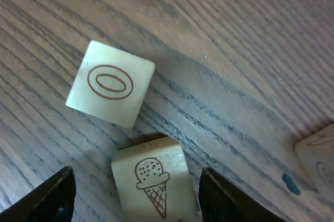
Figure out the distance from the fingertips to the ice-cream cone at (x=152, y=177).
9 millimeters
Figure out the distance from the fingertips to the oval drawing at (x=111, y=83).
42 millimeters
